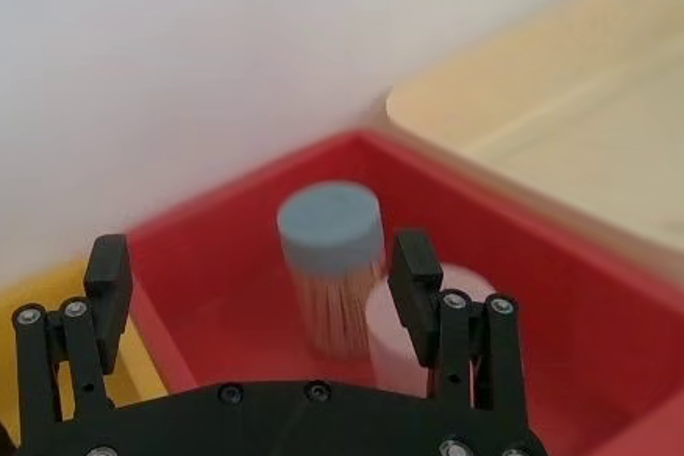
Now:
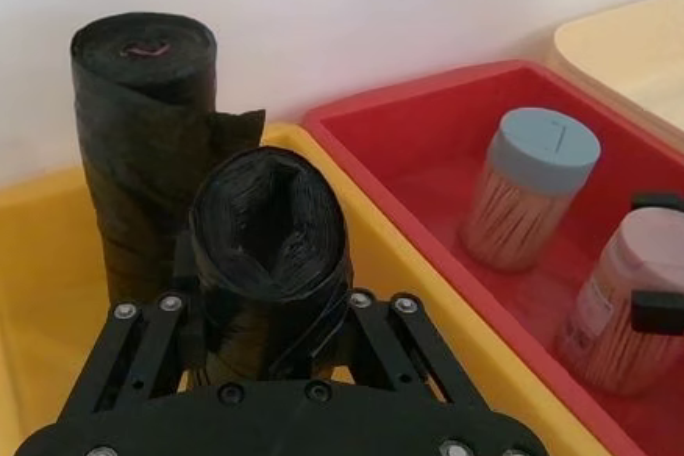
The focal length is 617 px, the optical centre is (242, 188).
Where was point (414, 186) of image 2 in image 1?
[274, 284]
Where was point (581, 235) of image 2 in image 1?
hidden
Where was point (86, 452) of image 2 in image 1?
on the gripper
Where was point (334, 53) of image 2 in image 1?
[127, 181]
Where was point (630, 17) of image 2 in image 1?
[486, 53]
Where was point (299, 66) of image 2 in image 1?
[90, 202]
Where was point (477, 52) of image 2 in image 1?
[308, 134]
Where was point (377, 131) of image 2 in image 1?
[203, 242]
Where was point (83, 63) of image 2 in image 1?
out of view
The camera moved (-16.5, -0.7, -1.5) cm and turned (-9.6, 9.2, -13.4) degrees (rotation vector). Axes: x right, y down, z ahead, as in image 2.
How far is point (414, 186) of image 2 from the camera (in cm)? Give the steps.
Match in image 1: (274, 284)
Lens distortion: small
Corrected for the turn = (274, 284) rotated by (9.6, -9.2, 13.4) degrees = (164, 174)
Shift in x = 164 - 414 = -250 px
Pixels from centre = 164 - 242 = -78 px
Depth = (focal length * move right - pixels from centre * move ahead) / shift = (617 * (-16.5) - (-78) * (-1.5)) / (-250) = (-10180.5 - 117) / (-250) = -10297.5 / (-250) = 41.2 cm
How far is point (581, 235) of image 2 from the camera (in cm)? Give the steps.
Match in image 1: hidden, so can't triangulate
Depth: about 38.1 cm
